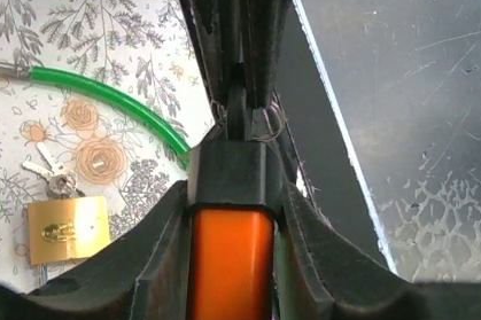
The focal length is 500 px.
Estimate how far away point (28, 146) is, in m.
0.381
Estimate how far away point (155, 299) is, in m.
0.074
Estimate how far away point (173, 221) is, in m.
0.108
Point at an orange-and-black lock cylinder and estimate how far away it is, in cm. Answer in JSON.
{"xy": [235, 178], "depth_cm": 10.9}
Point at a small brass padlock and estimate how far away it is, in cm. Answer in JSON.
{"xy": [67, 220], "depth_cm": 36.0}
